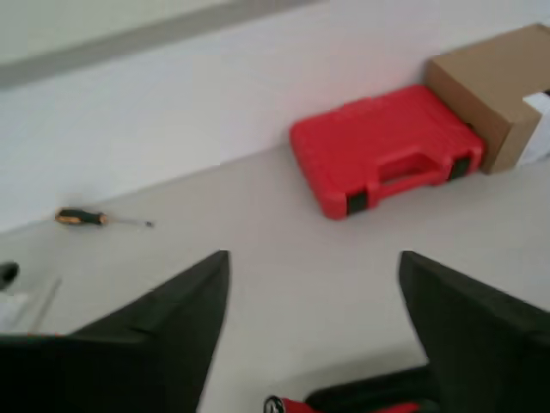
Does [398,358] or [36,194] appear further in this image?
[36,194]

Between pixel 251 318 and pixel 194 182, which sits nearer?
pixel 251 318

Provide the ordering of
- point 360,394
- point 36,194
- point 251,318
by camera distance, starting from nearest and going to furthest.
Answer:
point 360,394 < point 251,318 < point 36,194

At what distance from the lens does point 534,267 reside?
0.460 m

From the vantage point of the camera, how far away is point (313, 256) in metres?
0.531

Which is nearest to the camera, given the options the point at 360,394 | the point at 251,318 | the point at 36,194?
the point at 360,394

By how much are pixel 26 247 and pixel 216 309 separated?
2.392 ft

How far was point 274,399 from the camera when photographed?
327mm

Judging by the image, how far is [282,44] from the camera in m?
0.532

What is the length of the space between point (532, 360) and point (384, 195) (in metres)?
0.496

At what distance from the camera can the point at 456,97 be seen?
0.555 m

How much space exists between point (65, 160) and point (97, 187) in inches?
3.12

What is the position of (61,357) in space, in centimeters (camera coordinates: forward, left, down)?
(3.6, 2.4, 1.6)

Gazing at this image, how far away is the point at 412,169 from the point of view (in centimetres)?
56.1

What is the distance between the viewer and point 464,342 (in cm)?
7.3

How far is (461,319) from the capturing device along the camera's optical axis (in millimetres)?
74

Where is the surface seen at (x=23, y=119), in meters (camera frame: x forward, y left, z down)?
(0.519, 0.407, -0.138)

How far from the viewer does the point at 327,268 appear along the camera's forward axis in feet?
1.685

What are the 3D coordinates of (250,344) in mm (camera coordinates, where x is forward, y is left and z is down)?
(461, 45, 189)

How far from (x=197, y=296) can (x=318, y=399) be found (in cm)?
33.9

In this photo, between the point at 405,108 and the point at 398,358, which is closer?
the point at 398,358

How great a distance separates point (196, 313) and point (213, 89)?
21.57 inches

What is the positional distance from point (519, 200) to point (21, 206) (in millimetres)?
885
